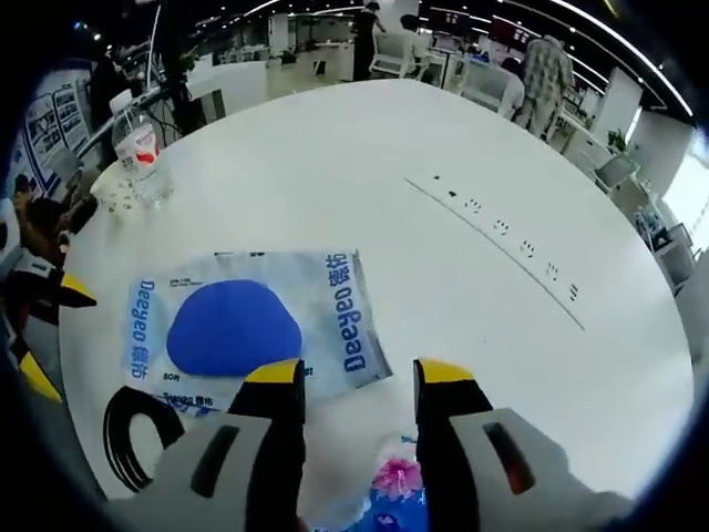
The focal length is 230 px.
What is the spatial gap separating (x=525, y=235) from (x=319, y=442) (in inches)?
11.45

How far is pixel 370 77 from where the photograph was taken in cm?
226.1

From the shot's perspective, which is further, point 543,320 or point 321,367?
point 543,320

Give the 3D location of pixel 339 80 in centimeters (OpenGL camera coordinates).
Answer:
(-32.1, 314.0, -315.9)

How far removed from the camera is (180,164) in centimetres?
28.7

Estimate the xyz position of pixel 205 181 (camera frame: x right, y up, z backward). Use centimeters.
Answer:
(-20.6, 10.9, -25.5)

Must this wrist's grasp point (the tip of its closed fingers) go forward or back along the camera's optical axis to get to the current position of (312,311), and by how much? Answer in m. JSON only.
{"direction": "forward", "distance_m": 0.026}

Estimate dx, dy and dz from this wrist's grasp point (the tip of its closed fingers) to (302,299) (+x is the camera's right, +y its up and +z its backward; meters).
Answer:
(-0.050, 0.029, -0.031)

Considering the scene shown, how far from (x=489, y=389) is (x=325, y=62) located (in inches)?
203.40

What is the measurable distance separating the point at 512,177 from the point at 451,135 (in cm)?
13.7

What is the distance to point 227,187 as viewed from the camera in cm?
24.5

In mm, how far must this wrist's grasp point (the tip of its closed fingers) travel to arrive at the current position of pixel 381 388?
30

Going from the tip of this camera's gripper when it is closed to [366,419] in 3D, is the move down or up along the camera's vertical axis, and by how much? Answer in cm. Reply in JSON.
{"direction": "down", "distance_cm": 4.5}

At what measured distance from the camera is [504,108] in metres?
1.38

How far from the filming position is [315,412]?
0.13 meters

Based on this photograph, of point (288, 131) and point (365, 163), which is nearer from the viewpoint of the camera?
point (365, 163)

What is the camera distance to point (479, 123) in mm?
437

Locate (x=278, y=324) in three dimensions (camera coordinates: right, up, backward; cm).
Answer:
(-5.2, -4.1, -14.5)

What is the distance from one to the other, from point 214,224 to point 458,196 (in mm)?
275

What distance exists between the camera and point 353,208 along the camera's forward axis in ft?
0.76

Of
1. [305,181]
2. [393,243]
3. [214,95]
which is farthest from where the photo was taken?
[214,95]

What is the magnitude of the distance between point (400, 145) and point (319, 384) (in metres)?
0.32

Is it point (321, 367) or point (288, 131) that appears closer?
point (321, 367)

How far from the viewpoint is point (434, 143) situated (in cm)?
33.4

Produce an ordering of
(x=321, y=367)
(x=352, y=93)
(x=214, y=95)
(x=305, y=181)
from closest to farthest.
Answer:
1. (x=321, y=367)
2. (x=305, y=181)
3. (x=352, y=93)
4. (x=214, y=95)

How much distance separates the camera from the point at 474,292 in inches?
7.21

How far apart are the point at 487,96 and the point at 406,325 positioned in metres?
2.28
